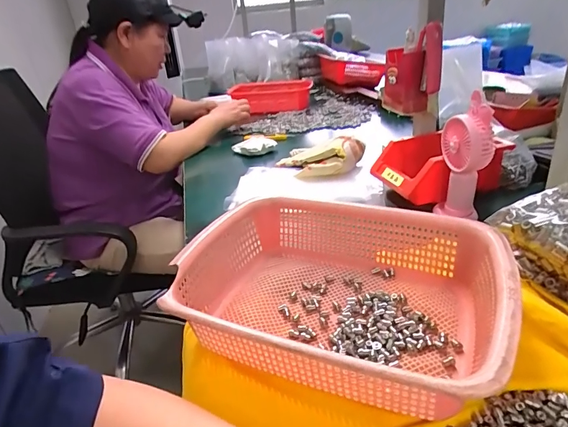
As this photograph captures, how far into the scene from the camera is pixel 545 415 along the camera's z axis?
0.949ft

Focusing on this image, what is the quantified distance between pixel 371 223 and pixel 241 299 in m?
0.169

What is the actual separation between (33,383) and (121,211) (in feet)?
2.909

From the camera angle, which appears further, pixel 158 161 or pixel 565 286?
pixel 158 161

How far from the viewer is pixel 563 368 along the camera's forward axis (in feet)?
1.071

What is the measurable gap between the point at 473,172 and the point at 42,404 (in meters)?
0.531

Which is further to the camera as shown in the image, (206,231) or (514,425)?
(206,231)

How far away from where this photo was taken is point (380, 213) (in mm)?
446

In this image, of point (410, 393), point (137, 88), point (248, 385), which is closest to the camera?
point (410, 393)

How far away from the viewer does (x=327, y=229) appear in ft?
1.572

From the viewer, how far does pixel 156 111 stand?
112.8cm

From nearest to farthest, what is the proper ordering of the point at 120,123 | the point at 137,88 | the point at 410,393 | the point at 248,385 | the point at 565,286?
the point at 410,393 < the point at 248,385 < the point at 565,286 < the point at 120,123 < the point at 137,88

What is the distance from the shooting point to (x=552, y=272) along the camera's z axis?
0.401 metres

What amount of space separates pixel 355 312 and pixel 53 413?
10.65 inches

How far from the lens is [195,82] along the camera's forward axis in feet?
7.149

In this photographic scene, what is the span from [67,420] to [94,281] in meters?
0.945

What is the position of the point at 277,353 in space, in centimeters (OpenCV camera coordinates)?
(-0.5, 11.1, 31.3)

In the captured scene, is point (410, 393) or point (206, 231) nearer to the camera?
point (410, 393)

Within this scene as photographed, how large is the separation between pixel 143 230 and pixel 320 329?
0.779 metres

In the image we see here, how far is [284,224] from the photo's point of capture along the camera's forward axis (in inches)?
19.51

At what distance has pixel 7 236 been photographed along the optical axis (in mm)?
922

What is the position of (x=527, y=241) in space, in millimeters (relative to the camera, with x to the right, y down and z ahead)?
(240, 27, 388)

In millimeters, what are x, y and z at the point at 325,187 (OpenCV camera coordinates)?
(80, -49, 756)
